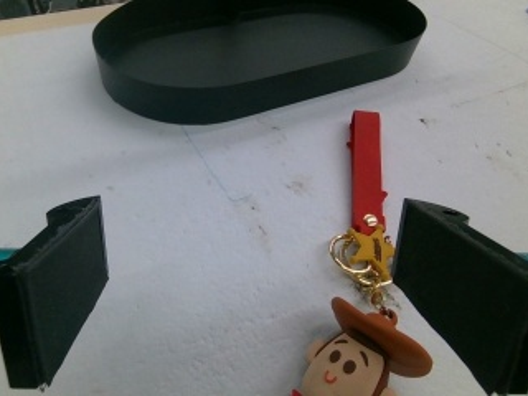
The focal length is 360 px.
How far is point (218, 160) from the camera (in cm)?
23.3
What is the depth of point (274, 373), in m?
0.152
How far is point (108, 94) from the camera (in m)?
0.275
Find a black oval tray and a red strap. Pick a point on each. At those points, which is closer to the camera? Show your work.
Black oval tray: at (208, 61), depth ≈ 30.9 cm
Red strap: at (363, 144), depth ≈ 23.2 cm
Depths: 23.2 < 30.9
Closer: red strap
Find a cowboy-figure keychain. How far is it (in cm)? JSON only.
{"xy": [353, 360], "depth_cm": 13.7}
